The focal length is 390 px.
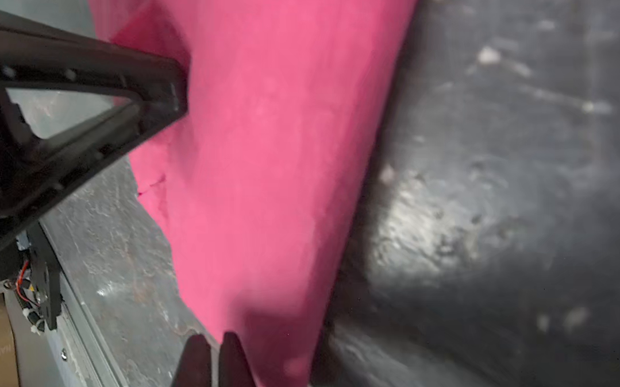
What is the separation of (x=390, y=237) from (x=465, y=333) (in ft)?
0.061

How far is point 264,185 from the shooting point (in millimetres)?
92

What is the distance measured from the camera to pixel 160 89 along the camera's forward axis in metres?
0.105

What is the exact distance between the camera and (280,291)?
0.097 meters

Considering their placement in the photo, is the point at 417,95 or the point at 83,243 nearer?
the point at 417,95

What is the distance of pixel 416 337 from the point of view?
0.085m

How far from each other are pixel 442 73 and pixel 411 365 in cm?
5.3

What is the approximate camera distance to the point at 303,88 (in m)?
0.077

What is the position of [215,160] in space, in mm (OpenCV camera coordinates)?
(-26, -9, 103)

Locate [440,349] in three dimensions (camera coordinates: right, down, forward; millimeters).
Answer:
(22, 26, 83)

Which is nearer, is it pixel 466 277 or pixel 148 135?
pixel 466 277

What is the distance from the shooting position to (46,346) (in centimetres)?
37.6

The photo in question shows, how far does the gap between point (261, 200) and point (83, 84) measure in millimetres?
58

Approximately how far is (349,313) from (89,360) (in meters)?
0.253

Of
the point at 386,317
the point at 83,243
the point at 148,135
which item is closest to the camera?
the point at 386,317

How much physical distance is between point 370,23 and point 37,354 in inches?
21.40

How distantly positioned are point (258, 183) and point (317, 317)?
0.104 feet

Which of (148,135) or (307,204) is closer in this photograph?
(307,204)

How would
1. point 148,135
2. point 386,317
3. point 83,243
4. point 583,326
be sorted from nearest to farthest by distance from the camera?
point 583,326 < point 386,317 < point 148,135 < point 83,243

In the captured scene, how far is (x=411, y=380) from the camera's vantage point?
0.289 ft

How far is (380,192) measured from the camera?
83mm

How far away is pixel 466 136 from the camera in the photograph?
0.231ft

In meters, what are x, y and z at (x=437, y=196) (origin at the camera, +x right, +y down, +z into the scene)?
(0.021, 0.000, 0.076)
